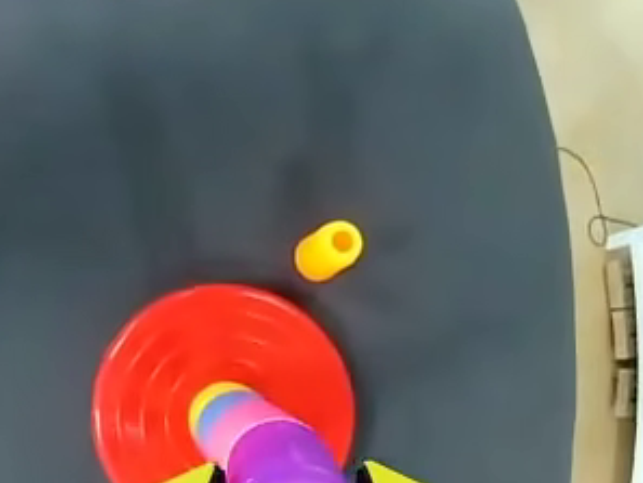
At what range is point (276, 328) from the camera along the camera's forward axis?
284 mm

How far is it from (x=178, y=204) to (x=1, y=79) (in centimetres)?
19.3

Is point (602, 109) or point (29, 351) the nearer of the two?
point (29, 351)

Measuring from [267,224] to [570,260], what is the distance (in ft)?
0.970

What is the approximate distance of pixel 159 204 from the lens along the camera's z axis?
30.3cm

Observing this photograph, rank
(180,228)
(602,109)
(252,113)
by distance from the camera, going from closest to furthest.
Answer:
(180,228) < (252,113) < (602,109)

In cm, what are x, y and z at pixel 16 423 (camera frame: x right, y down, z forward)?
(-20.4, 11.5, 23.8)

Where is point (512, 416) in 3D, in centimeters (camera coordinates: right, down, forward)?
(16.5, 14.6, 34.8)

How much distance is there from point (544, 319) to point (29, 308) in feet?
1.371

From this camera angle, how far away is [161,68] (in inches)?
12.86

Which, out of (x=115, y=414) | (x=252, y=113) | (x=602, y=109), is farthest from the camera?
(x=602, y=109)

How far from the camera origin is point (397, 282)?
0.342m

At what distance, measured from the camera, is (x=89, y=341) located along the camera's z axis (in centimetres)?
26.8

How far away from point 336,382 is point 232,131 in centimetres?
19.5

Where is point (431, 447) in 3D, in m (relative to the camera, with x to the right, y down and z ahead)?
(0.087, 0.156, 0.321)

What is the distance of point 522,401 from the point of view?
0.354 m

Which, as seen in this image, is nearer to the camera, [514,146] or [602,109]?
[514,146]

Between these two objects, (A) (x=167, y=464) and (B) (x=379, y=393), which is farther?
(B) (x=379, y=393)

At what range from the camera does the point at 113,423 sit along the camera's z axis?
0.239 metres

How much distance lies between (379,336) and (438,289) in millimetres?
64

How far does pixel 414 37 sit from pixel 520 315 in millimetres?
276

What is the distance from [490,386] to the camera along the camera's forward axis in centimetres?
34.7

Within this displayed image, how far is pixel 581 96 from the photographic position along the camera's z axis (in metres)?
1.631
